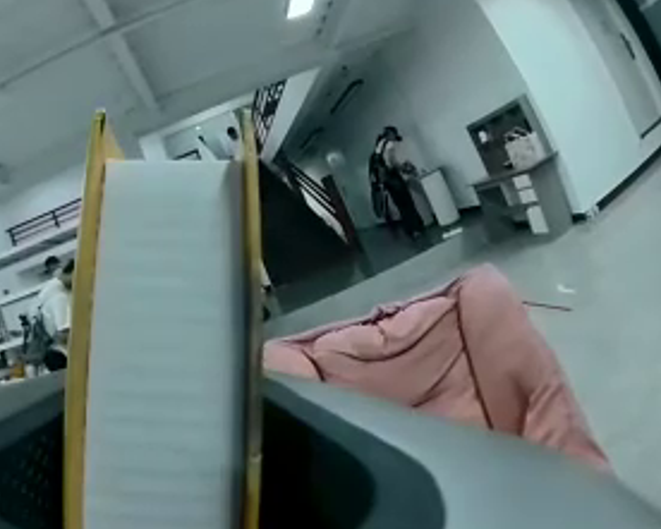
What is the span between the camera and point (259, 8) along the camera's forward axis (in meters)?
2.54

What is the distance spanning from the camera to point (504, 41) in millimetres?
3191

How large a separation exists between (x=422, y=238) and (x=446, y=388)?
4.00 meters

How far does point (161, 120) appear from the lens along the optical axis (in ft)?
10.35

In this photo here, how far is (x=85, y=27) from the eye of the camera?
1.61 metres

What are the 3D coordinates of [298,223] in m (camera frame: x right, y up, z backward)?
(-0.492, 0.631, -5.796)

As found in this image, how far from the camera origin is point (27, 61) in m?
1.55

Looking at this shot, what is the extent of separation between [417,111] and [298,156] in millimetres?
2159

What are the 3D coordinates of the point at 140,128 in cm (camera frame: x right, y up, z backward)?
(-184.1, 135.6, -307.2)

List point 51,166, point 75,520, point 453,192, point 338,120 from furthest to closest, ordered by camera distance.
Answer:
point 338,120 > point 453,192 > point 51,166 > point 75,520

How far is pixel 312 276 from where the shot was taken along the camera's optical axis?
516.0 cm

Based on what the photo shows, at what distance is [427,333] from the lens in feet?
3.10

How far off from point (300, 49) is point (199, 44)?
1320 mm

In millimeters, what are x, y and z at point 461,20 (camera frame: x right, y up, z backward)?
(1529, 2372, -3394)

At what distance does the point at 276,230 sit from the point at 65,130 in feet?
11.57

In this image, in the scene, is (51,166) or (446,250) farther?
(446,250)

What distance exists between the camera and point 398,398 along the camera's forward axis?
0.92m

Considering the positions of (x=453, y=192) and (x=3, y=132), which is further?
(x=453, y=192)

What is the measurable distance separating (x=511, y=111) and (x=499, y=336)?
3.45 m

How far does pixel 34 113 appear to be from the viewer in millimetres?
2123

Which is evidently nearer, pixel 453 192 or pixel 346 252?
pixel 453 192

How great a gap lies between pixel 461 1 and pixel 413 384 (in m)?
3.88

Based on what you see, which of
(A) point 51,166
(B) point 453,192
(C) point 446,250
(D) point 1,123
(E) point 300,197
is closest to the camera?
(D) point 1,123
